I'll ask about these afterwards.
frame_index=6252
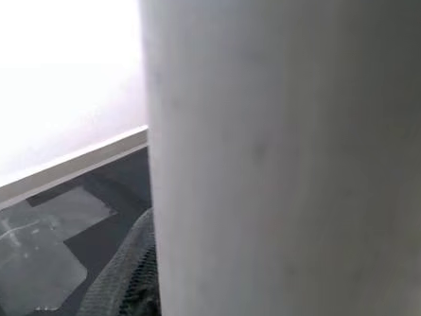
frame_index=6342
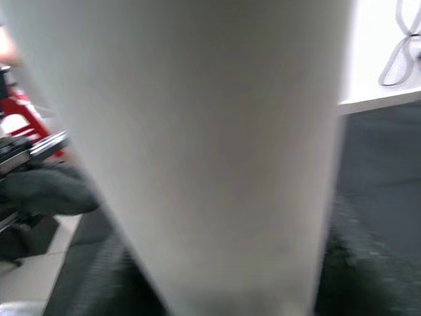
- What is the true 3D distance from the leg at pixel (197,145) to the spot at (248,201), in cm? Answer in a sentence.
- In the real scene, the leg at pixel (197,145) and the spot at (248,201) are separated by 1.5 centimetres, point to point.
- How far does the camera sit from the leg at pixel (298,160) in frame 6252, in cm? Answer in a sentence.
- The distance between the lens and the leg at pixel (298,160) in frame 6252 is 4.3 centimetres.
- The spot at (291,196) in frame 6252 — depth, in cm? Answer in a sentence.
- The distance between the lens and the spot at (291,196) in frame 6252 is 4.5 centimetres.
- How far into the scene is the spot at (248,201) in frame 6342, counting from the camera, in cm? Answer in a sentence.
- By my estimate, the spot at (248,201) in frame 6342 is 5.1 centimetres from the camera.
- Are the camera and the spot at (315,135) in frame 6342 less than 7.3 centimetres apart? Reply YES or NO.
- YES
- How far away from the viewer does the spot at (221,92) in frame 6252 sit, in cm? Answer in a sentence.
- Looking through the camera, the spot at (221,92) in frame 6252 is about 4.2 centimetres away.
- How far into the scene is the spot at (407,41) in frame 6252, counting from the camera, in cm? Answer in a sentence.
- The spot at (407,41) in frame 6252 is at a depth of 3.6 centimetres.
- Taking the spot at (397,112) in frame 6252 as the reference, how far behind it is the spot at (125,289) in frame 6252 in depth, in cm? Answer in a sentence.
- The camera's distance to the spot at (125,289) in frame 6252 is greater than its distance to the spot at (397,112) in frame 6252 by 2.3 centimetres.
